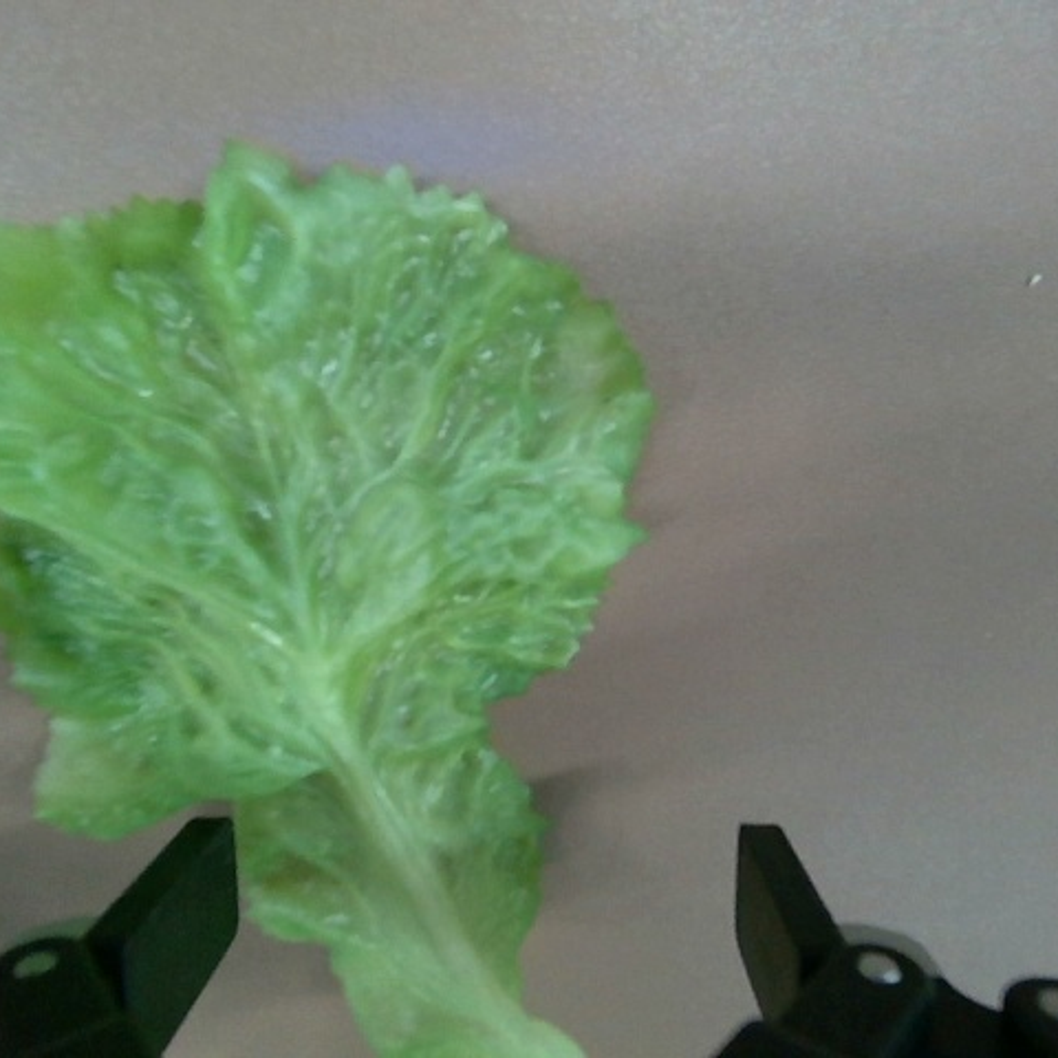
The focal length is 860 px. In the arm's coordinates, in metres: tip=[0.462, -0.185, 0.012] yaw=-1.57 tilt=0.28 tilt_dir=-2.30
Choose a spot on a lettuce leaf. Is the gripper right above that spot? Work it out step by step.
Lettuce leaf: at (296, 441)
Going straight down, the gripper lands at: (493, 843)
Offset right in the image ~ -0.028 m
Offset up in the image ~ 0.080 m
Image right, in the arm's axes = (cos(yaw), sin(yaw)) = (cos(-1.57), sin(-1.57)) = (0.001, -1.000)
Image up, in the arm's axes = (-sin(yaw), cos(yaw)) = (1.000, 0.001)
Move = offset right * image right + offset up * image up = -0.028 * (0.001, -1.000) + 0.080 * (1.000, 0.001) = (0.080, 0.028) m
New position = tip + move = (0.462, -0.185) + (0.080, 0.028) = (0.542, -0.157) m
Length of the move = sqrt(0.080**2 + 0.028**2) = 0.085 m
Lined up (within 0.02 m)? 0.085 >= 0.02, so no
